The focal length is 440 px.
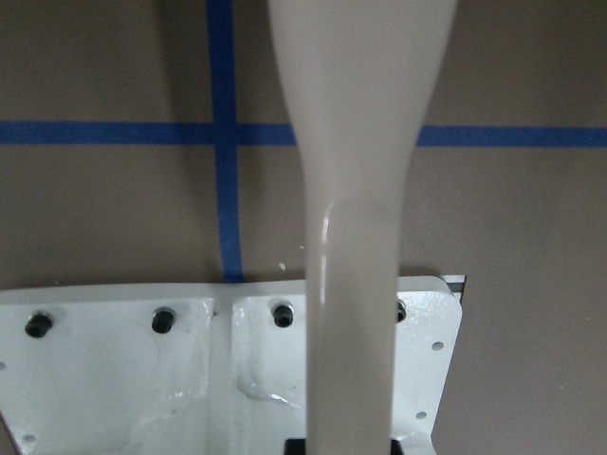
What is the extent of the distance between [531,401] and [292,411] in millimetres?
172

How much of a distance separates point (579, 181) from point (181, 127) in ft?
0.652

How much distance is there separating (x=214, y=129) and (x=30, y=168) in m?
0.084

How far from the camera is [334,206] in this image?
0.100m

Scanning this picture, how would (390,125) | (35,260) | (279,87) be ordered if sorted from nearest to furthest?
(390,125) < (279,87) < (35,260)

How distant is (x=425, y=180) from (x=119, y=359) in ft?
0.609

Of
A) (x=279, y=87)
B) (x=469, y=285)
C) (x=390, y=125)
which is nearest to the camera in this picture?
(x=390, y=125)

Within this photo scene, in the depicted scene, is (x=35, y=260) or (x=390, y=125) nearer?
(x=390, y=125)

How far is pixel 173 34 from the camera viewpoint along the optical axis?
0.573ft

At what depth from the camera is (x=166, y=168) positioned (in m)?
0.201

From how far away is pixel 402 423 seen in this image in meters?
0.283

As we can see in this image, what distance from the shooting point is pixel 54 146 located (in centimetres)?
19.1

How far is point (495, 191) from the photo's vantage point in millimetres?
223

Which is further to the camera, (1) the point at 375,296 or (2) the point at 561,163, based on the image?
(2) the point at 561,163

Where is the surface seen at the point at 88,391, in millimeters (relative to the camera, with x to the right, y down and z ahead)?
(-120, 93, 244)

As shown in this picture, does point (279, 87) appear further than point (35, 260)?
No

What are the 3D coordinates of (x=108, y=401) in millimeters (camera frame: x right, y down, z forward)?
(-112, 100, 249)

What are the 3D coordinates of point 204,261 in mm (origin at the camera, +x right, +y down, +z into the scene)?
(-52, 18, 226)

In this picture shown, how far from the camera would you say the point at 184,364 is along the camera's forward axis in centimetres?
24.0

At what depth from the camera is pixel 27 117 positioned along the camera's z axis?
18.4cm

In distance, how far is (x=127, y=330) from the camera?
226 millimetres

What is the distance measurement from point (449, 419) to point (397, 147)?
0.269 meters

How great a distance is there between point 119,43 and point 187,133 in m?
0.043
